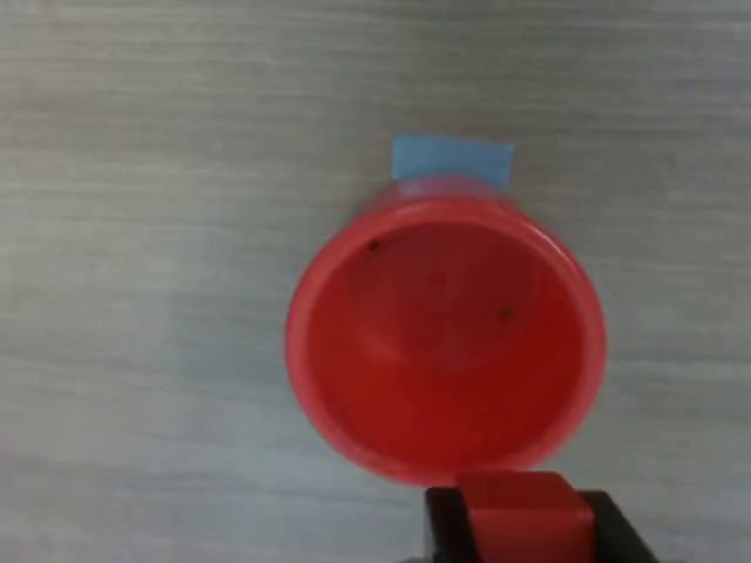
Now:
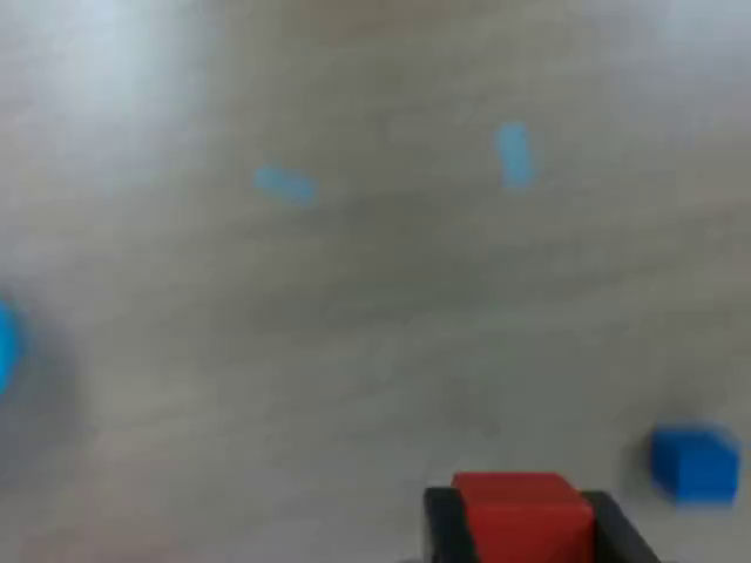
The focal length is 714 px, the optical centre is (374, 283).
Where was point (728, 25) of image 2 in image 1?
out of view
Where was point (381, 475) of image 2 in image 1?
out of view
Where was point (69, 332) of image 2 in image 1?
out of view
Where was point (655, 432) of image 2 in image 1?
out of view
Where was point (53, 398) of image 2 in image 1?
out of view
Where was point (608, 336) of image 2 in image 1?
out of view
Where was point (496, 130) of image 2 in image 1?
out of view
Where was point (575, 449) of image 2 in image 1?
out of view
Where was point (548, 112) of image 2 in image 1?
out of view
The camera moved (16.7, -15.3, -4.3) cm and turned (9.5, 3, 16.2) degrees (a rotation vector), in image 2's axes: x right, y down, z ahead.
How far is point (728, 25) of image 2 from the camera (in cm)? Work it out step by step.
In image 1: out of view, so can't triangulate
Depth by eye ~ 28.1 cm
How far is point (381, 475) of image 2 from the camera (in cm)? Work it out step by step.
In image 1: out of view, so can't triangulate
Depth by eye ~ 31.6 cm
